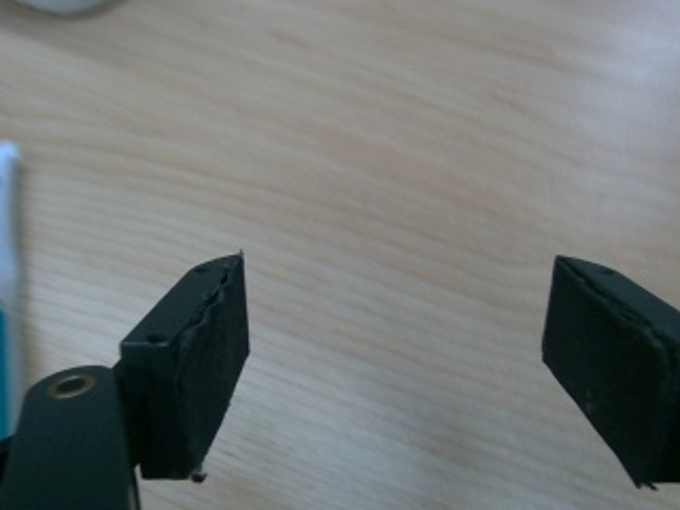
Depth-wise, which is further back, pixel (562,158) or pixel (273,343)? pixel (562,158)
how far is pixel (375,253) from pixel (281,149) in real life ~6.3 centimeters
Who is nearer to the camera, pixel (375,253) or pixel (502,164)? pixel (375,253)
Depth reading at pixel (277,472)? ~12.4 centimeters
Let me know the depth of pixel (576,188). ~19.3 centimeters
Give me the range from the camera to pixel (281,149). ~19.3 centimeters
